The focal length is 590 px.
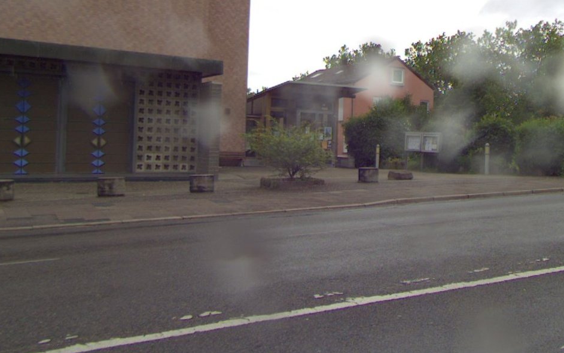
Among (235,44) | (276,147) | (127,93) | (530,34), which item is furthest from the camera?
(530,34)

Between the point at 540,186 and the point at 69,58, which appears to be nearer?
the point at 540,186

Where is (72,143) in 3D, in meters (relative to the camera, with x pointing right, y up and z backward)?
(-6.64, 1.05, -19.45)

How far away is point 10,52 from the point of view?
59.9ft

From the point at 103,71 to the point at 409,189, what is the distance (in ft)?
35.5

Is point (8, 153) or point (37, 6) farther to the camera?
point (37, 6)

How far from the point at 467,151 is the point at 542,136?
3515 millimetres

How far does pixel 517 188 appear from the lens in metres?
15.7

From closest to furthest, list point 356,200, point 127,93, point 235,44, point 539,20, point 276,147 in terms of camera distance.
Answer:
point 356,200
point 276,147
point 127,93
point 235,44
point 539,20

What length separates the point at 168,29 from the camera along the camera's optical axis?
2415 centimetres

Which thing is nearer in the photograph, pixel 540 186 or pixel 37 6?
pixel 540 186

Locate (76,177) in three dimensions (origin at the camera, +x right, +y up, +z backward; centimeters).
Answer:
(-609, 0, -1832)

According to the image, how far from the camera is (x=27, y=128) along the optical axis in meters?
18.8

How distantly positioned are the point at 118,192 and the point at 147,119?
7.10m

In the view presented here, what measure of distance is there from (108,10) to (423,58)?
189 feet

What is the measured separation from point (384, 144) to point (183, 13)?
454 inches

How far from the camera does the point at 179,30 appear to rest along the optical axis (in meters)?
24.4

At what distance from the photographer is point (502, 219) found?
31.5ft

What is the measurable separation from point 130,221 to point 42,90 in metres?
10.1

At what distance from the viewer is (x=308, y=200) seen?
516 inches

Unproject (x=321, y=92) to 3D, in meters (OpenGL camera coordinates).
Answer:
(2.08, 4.25, -30.53)

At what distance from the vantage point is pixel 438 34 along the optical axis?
74.8 metres

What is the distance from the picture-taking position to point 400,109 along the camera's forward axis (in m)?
29.4
